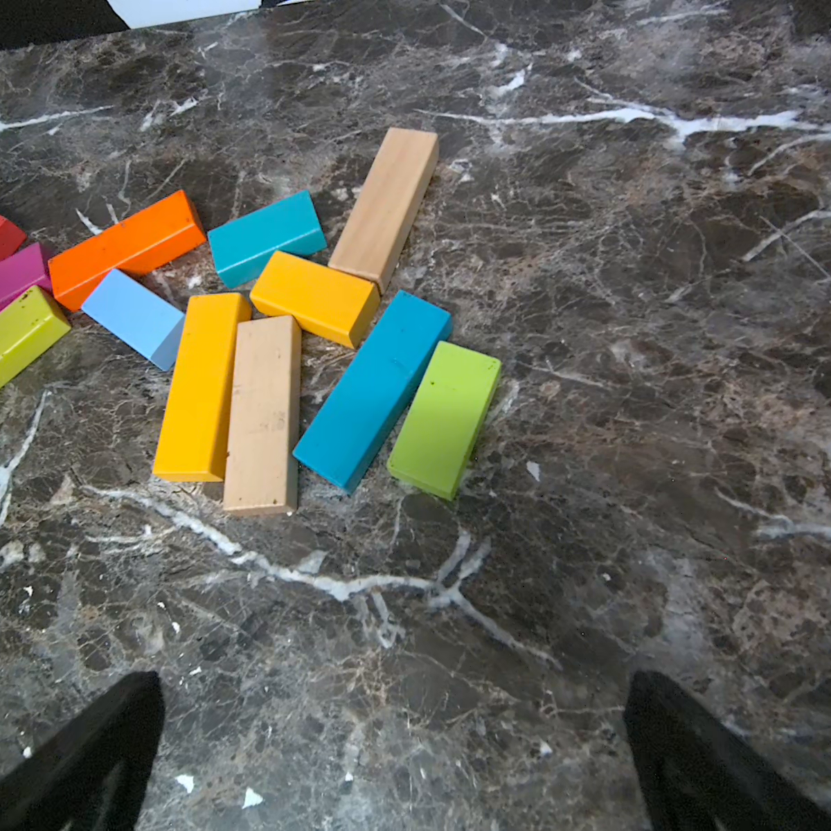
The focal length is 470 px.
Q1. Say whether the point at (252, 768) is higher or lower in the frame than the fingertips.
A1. The point at (252, 768) is lower in the frame.

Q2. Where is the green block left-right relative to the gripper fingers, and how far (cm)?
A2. It's 1.8cm right.

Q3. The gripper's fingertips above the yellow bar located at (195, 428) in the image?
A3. No.

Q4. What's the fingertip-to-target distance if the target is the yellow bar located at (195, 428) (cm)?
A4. 16.3cm away.

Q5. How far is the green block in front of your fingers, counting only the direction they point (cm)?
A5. Around 11.1cm to go.

